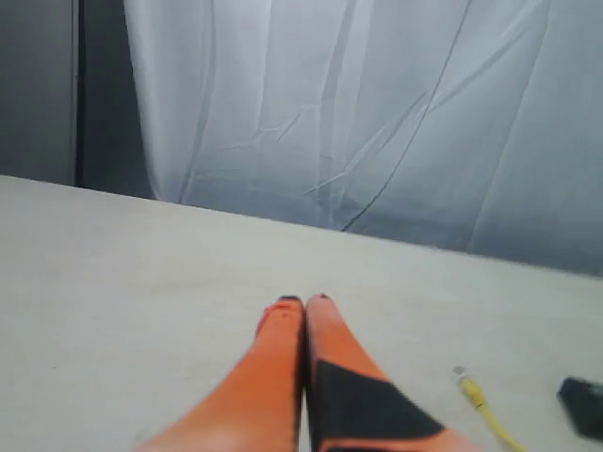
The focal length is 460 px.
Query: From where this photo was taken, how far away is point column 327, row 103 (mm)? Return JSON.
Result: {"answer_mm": 731}
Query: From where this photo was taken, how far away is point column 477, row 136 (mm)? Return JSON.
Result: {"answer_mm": 759}
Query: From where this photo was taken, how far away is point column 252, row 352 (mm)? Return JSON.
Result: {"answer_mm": 88}
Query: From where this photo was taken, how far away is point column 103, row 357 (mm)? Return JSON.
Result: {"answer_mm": 392}
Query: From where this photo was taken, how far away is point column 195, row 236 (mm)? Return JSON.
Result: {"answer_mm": 616}
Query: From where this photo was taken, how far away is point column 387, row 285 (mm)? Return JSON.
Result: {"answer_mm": 604}
